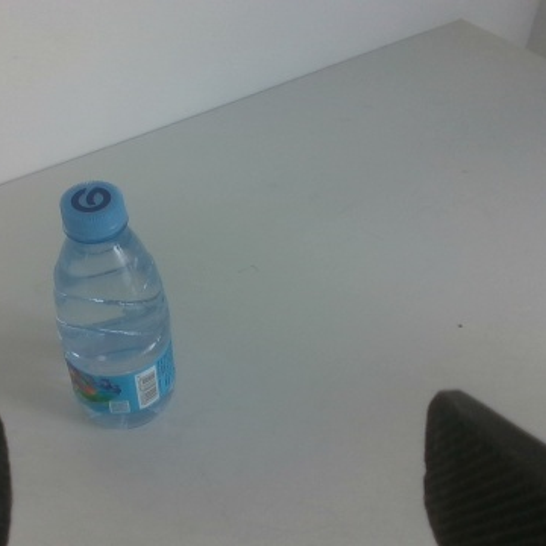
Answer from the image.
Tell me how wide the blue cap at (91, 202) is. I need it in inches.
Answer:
Best guess: 1.2in.
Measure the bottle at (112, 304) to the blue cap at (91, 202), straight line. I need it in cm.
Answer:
It comes to 5.6cm.
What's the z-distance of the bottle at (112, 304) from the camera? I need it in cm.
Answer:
Its depth is about 35.6cm.
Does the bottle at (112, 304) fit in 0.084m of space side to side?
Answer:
Yes.
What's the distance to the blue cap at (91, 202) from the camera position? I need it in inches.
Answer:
It's about 13.1in away.
